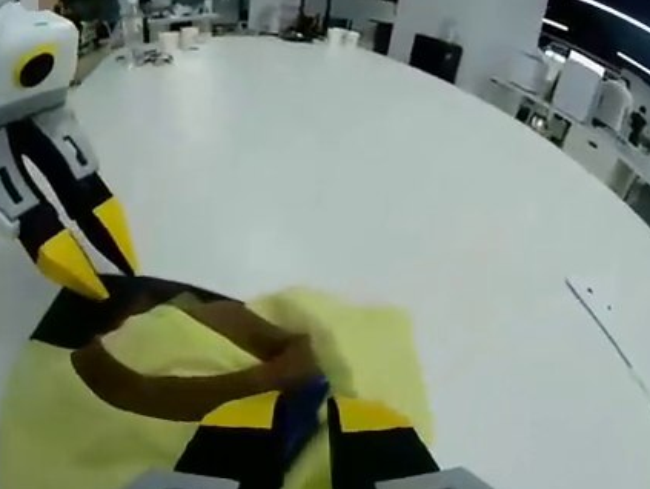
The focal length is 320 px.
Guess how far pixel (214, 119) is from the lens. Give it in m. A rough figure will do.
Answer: 0.44m
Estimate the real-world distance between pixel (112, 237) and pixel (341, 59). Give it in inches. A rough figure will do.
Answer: 42in
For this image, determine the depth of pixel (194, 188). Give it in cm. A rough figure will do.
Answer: 30cm
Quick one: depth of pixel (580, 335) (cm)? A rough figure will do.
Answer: 22cm
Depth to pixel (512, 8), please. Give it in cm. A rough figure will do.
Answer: 189cm
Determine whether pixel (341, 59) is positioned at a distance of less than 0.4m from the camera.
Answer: Nope
